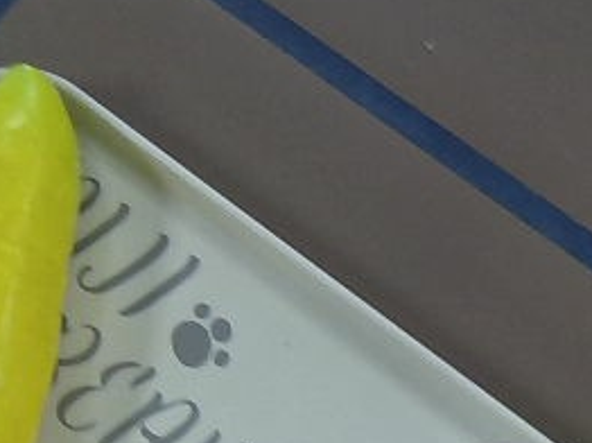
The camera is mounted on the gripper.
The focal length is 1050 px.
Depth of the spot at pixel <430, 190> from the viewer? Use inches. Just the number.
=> 13.1
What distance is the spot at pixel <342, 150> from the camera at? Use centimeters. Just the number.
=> 34.2
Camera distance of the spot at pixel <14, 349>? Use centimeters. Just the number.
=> 30.8
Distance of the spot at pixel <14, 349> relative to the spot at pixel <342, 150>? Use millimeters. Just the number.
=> 115
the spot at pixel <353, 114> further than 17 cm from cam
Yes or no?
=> yes
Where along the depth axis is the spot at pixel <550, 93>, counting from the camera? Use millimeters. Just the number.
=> 332
